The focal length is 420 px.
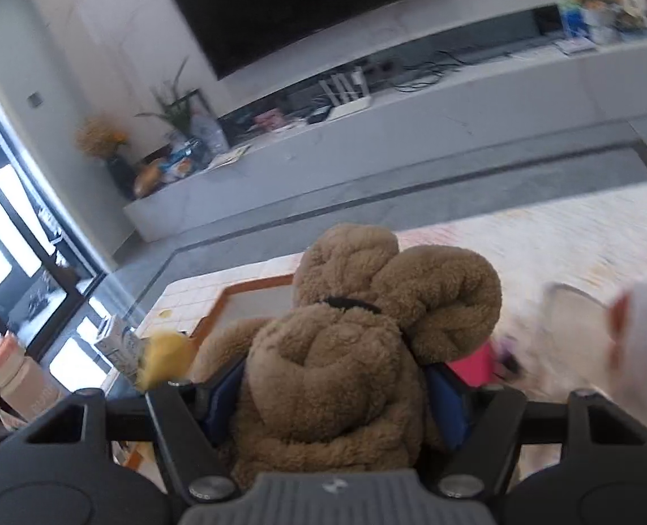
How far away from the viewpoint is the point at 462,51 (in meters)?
1.643

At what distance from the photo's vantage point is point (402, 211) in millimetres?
1545

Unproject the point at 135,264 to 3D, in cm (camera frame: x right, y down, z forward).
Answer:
(-119.0, 1.1, 250.8)

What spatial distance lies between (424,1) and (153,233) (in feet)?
6.846

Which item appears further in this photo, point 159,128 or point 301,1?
point 159,128

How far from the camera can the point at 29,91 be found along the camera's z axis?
2075 mm

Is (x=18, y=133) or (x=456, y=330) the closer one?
(x=456, y=330)

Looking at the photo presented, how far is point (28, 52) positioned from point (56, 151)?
2.422 ft

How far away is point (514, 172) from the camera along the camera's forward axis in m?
1.414

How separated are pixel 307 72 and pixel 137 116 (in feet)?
3.784

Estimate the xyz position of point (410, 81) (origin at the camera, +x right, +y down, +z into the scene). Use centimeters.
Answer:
(38.2, -80.7, 174.0)

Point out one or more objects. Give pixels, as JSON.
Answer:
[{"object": "brown plush toy", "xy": [344, 353]}, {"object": "yellow cloth", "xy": [162, 356]}]

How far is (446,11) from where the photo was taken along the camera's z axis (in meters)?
1.528

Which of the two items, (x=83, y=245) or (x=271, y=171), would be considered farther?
(x=83, y=245)

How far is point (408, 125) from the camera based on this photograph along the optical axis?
169.4 cm

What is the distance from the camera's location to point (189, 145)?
2.192 meters

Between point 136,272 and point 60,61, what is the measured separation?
5.070 feet

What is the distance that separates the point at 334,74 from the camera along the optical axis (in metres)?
1.851
